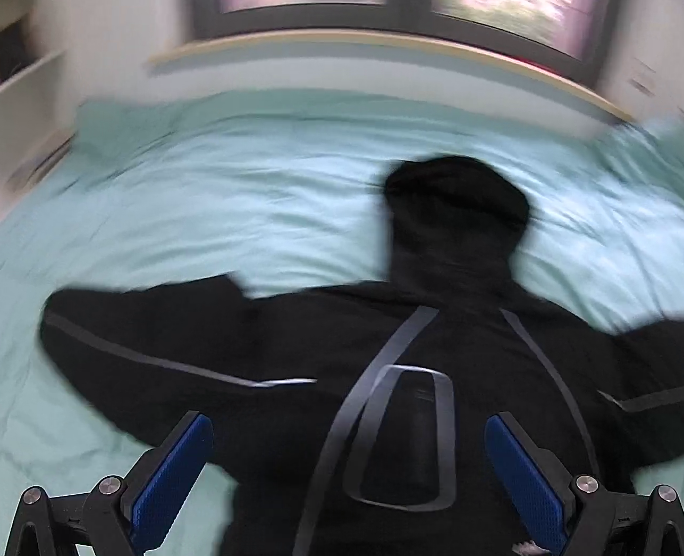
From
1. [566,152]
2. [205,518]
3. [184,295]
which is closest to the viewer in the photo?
[205,518]

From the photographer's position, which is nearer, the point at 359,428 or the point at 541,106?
the point at 359,428

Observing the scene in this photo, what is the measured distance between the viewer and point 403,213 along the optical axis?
1.546ft

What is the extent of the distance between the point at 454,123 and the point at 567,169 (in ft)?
0.95

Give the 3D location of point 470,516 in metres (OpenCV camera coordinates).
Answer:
(0.131, 0.239, 0.248)

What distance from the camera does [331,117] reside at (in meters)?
0.68

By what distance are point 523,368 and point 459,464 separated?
0.15m

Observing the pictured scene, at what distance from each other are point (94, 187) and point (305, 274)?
625 millimetres

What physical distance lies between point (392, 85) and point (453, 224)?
45.6cm

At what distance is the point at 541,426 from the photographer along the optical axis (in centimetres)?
30.7

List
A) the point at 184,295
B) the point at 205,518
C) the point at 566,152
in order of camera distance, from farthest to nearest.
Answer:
the point at 566,152 > the point at 184,295 > the point at 205,518

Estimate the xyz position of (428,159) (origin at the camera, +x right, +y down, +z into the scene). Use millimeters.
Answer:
(134, -190, 484)

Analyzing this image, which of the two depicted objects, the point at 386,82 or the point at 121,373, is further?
the point at 386,82

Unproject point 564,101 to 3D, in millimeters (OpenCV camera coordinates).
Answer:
(566, -487, 618)

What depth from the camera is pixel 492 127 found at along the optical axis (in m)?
0.66

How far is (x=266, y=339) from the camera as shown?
376 millimetres

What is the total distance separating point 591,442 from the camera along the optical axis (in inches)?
11.14

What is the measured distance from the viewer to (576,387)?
1.097ft

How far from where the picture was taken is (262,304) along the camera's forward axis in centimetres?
40.5

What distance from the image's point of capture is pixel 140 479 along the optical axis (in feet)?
0.21

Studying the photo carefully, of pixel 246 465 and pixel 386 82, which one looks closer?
pixel 246 465

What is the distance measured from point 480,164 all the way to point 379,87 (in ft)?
1.32

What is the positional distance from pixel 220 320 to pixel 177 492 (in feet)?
1.05
